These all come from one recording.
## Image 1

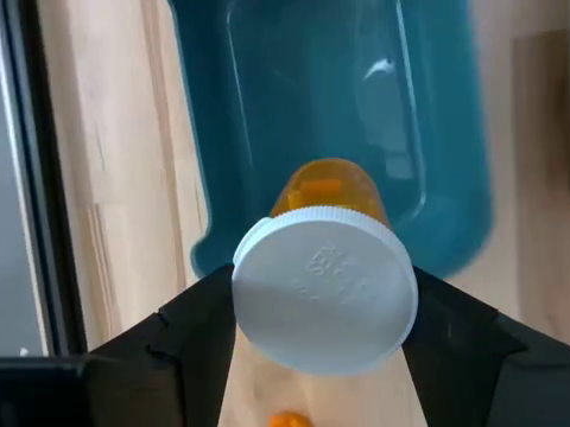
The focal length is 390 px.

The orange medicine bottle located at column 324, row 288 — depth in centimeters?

about 9.0 cm

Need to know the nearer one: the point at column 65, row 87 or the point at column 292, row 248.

the point at column 292, row 248

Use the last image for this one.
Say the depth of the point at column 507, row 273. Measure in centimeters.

about 23.7 cm

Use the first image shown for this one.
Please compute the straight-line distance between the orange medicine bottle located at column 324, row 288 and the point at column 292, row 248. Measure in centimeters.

about 1.2 cm

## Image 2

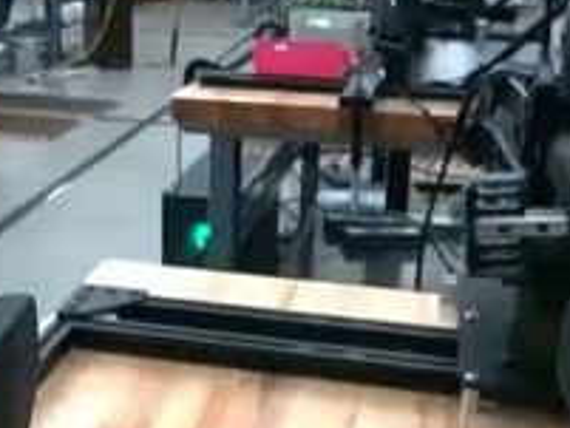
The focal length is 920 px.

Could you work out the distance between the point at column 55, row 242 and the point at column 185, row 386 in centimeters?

about 277.0 cm

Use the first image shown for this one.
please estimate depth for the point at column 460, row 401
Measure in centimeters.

about 7.2 cm

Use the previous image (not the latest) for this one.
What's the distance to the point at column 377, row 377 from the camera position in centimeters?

about 26.3 cm

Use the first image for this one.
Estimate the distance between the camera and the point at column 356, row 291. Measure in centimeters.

about 8.9 cm

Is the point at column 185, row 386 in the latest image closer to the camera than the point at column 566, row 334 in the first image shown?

no

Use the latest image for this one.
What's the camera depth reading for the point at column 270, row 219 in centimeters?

about 242.9 cm

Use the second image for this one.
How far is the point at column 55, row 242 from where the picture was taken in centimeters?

about 335.5 cm

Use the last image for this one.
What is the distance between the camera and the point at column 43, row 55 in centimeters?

about 576.7 cm

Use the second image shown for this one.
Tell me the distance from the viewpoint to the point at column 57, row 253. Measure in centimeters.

about 323.5 cm

